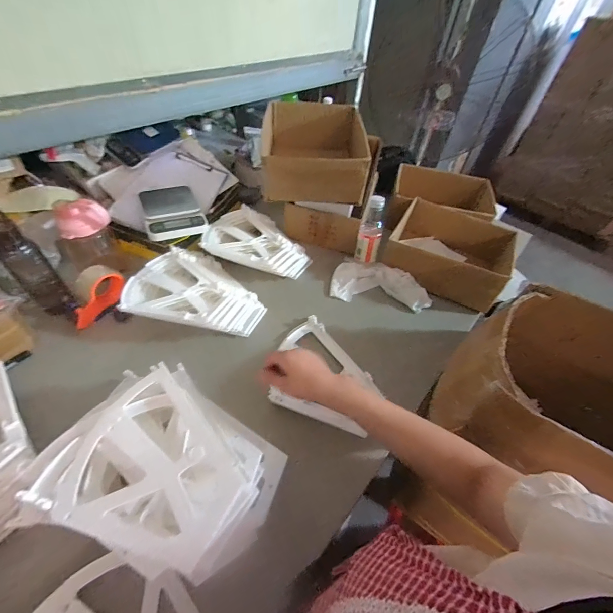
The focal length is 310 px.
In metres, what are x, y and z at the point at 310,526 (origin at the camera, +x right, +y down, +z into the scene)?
(0.008, 0.424, 0.591)

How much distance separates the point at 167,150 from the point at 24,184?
15.05 inches

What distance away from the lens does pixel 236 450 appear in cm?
44.4

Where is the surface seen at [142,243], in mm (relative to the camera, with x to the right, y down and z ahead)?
(-444, -171, 827)

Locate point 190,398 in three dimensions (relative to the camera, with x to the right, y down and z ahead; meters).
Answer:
(-0.181, 0.144, 0.478)

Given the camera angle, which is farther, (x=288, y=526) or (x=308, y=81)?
(x=308, y=81)

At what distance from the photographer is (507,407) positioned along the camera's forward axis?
434 mm

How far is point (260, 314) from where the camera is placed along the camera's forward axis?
0.761 meters

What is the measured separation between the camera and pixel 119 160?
2.898 feet

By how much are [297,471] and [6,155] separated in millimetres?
1013

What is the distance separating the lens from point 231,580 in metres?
0.522

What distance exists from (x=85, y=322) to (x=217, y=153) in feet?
2.456

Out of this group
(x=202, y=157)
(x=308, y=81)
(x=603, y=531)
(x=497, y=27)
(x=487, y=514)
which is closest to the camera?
(x=603, y=531)

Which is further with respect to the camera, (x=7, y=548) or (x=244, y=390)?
(x=244, y=390)

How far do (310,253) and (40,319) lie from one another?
0.712 m

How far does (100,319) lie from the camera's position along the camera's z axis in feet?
2.327

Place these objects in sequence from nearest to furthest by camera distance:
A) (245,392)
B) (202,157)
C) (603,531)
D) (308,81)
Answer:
(603,531)
(245,392)
(202,157)
(308,81)

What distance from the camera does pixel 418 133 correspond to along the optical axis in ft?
6.757

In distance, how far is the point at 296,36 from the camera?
1.088 meters

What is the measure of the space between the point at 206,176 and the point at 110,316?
1.622 ft

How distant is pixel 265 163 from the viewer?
82.5cm

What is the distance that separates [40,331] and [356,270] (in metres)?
0.775

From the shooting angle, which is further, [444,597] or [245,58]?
[245,58]
